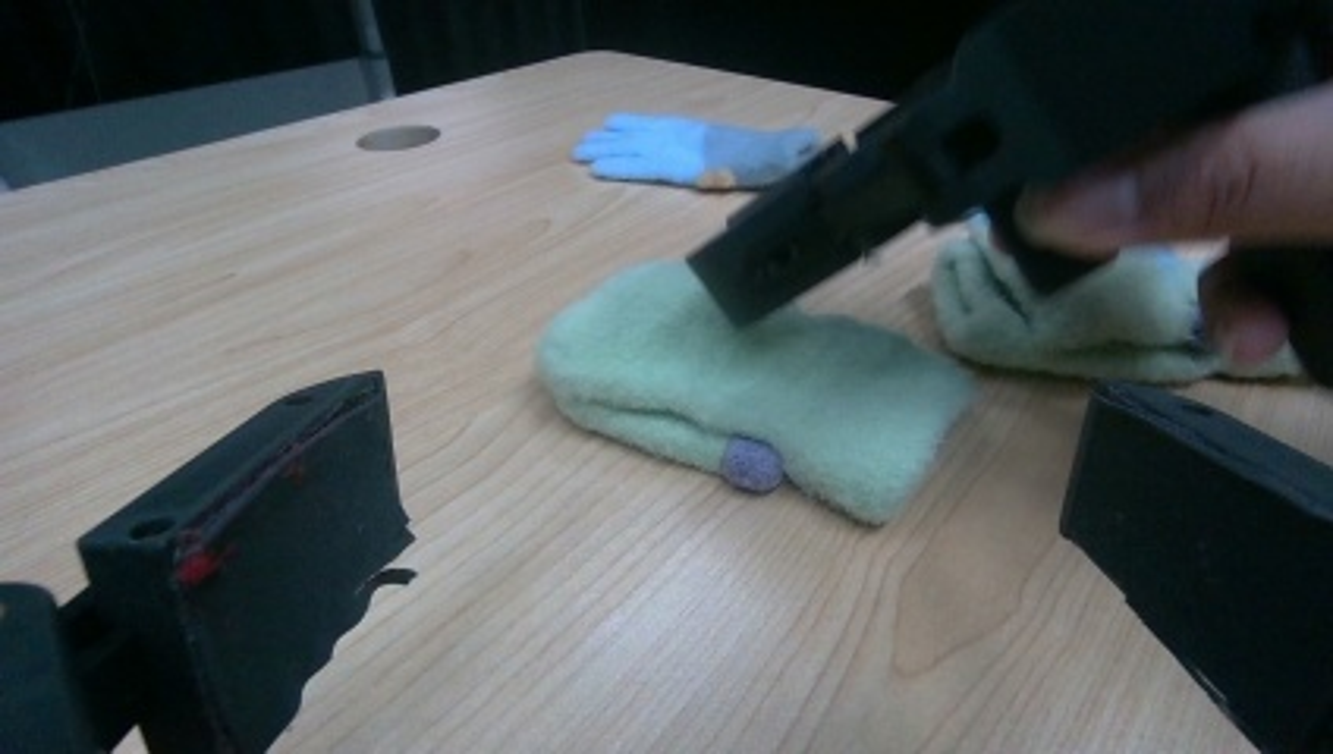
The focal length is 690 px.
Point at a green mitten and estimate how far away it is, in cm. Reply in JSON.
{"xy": [806, 397], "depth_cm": 17.6}
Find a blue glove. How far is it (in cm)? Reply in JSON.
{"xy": [646, 149], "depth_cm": 36.3}
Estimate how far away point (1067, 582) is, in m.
0.152
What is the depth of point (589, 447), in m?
0.190
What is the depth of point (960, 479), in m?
0.178
